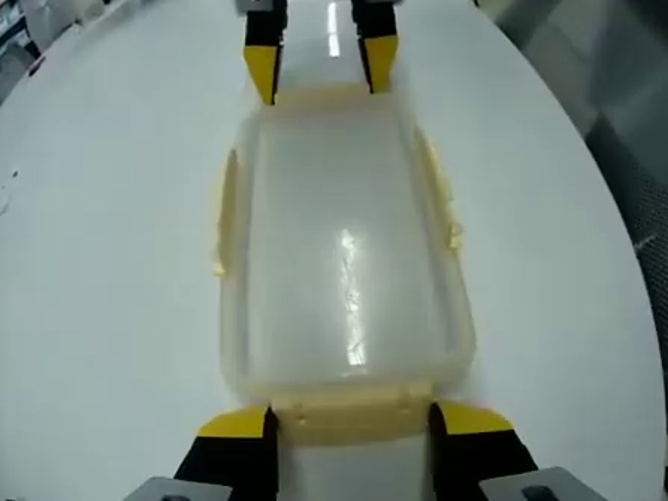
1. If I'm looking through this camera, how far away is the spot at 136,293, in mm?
Maybe 154 millimetres.
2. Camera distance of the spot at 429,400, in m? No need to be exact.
Close to 0.11 metres.
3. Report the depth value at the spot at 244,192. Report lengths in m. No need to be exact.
0.17 metres or so.
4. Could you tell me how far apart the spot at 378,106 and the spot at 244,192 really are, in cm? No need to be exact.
Roughly 11 centimetres.
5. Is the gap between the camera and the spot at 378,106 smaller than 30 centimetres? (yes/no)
Yes.
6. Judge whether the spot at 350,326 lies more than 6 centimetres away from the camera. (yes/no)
Yes.
